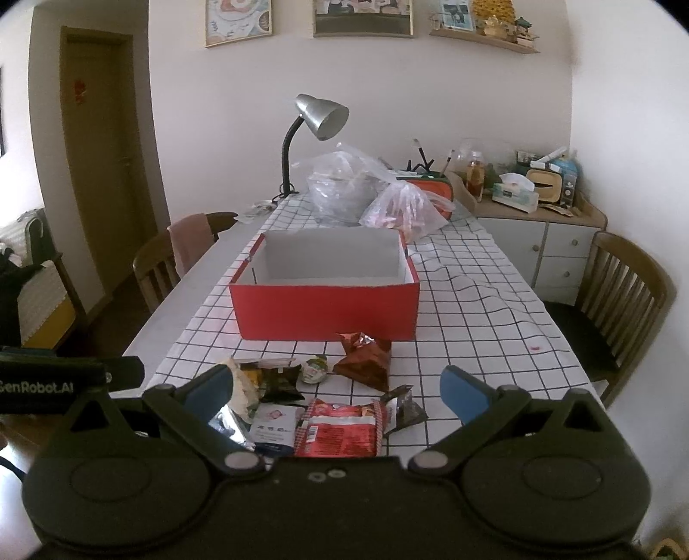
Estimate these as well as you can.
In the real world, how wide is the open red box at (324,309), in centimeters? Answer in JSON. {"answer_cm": 27}
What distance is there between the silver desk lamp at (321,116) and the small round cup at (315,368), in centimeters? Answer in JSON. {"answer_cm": 76}
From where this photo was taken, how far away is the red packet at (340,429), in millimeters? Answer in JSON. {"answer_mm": 327}
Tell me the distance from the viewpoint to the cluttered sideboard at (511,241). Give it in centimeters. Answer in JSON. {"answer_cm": 99}
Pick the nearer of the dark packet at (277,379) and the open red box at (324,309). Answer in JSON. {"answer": "dark packet"}
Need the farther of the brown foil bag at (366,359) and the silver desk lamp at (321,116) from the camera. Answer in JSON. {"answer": "silver desk lamp"}
